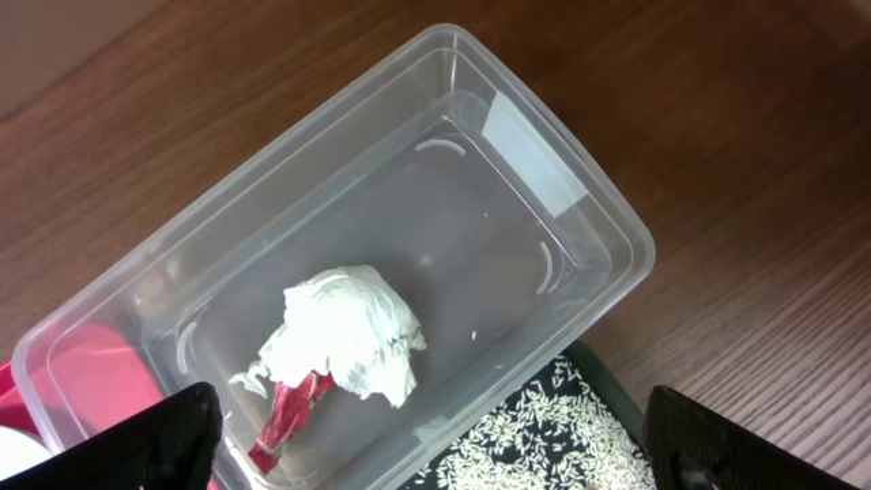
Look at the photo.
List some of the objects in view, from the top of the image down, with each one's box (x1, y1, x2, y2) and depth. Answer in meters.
- clear plastic container: [14, 26, 655, 490], 0.347 m
- crumpled white tissue: [230, 265, 426, 407], 0.289 m
- pink plastic object: [0, 324, 163, 438], 0.269 m
- red wrapper: [248, 372, 336, 474], 0.300 m

